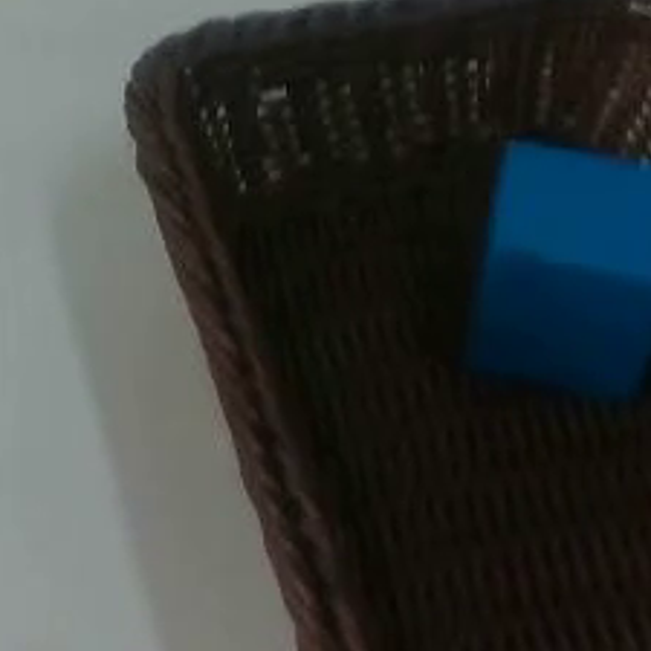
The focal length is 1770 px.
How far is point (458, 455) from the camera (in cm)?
51.3
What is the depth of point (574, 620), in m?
0.473
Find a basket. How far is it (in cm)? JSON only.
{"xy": [232, 351], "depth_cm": 46.2}
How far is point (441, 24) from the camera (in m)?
0.572
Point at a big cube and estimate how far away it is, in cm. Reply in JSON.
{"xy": [571, 270], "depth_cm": 48.8}
